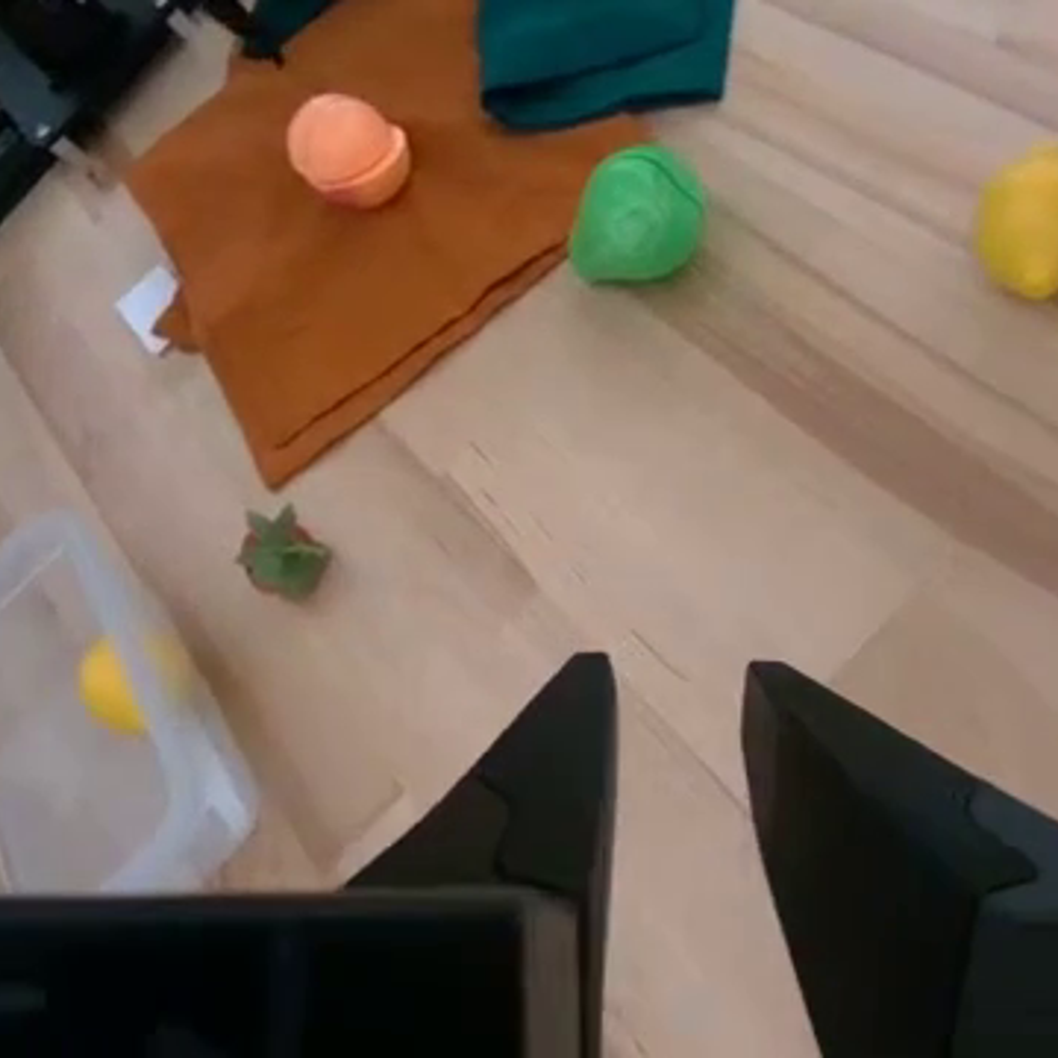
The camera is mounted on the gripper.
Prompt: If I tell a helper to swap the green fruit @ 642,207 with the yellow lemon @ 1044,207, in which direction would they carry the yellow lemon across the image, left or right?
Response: Left.

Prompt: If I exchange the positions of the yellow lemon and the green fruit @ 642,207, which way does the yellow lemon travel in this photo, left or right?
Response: Left.

